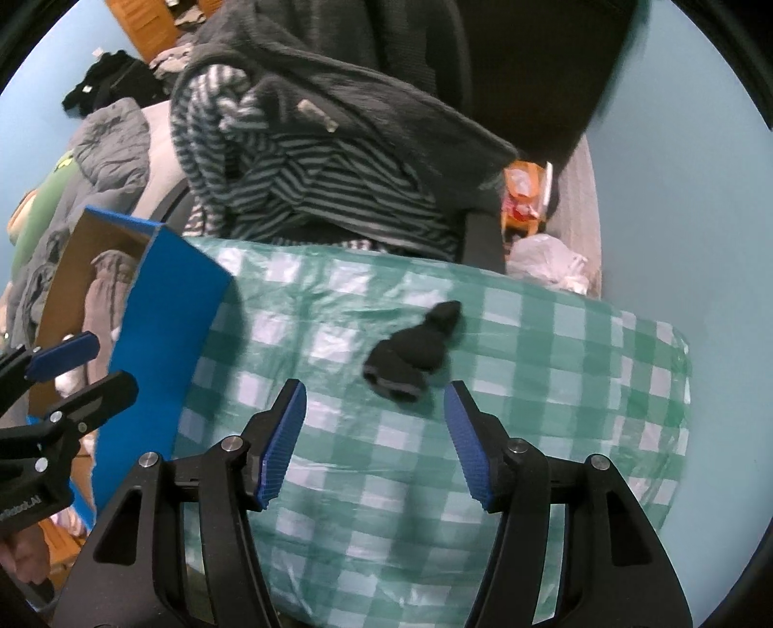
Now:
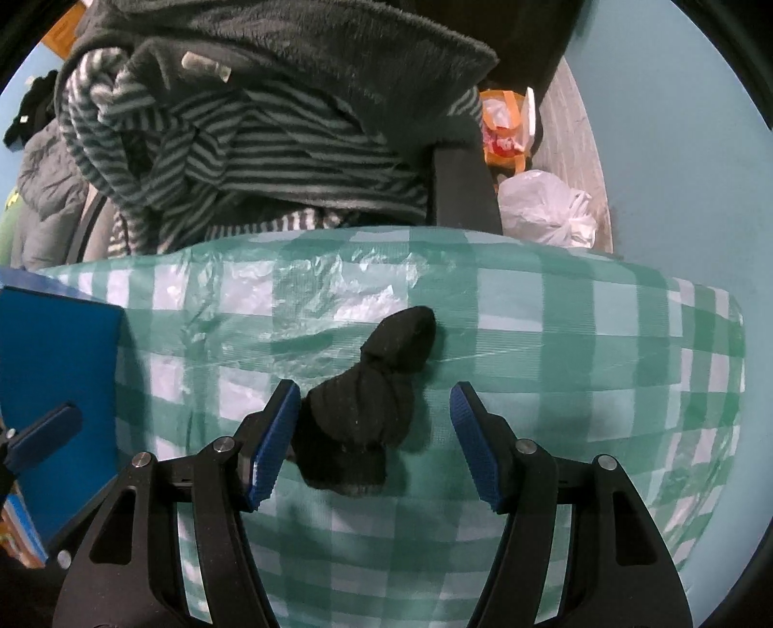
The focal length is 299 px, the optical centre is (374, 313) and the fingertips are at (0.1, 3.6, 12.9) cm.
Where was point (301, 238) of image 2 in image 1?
[381, 256]
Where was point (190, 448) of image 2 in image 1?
[275, 383]
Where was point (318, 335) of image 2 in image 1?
[391, 310]
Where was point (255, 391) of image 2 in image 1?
[343, 340]
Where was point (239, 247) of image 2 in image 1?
[343, 253]
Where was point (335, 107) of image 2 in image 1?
[403, 169]
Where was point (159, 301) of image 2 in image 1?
[272, 275]
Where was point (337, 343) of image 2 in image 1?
[402, 317]
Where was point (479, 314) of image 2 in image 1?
[484, 311]
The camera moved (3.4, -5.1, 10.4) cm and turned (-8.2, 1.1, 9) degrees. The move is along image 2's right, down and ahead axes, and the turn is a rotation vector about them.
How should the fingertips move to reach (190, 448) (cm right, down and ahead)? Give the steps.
Match in image 1: (275, 383)
Lens distortion: too large to triangulate
Estimated depth ≈ 15.2 cm
Right of the camera ≈ -11.9 cm
Down from the camera ≈ 8.8 cm
Offset = (right, down, depth) - fingertips = (-11.9, 8.8, 15.2) - (0.1, 3.6, 12.9) = (-12.0, 5.2, 2.3) cm
Between the fingers? no
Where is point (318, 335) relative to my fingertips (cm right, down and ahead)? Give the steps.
Match in image 1: (391, 310)
Lens distortion: small
Corrected for the turn = (391, 310) rotated by (8.2, -1.1, -9) degrees = (381, 265)
Shift in y = 265 - 335 = -70 px
Pixels from centre = 265 - 313 = -48 px
Depth = (focal length * move down - pixels from centre * move ahead) / shift = (299 * (-5.1) - (-48) * 10.4) / (-70) = (-1524.9 - (-499.2)) / (-70) = -1025.7 / (-70) = 14.7 cm
Right of the camera = (x - centre x) * depth / focal length = (318 - 374) * 14.7 / 299 = -2.8 cm
Down from the camera = (y - centre y) * depth / focal length = (335 - 313) * 14.7 / 299 = 1.1 cm
Offset = (right, down, depth) - fingertips = (-2.8, 1.1, 14.7) - (0.1, 3.6, 12.9) = (-2.9, -2.5, 1.8) cm
Between the fingers? no
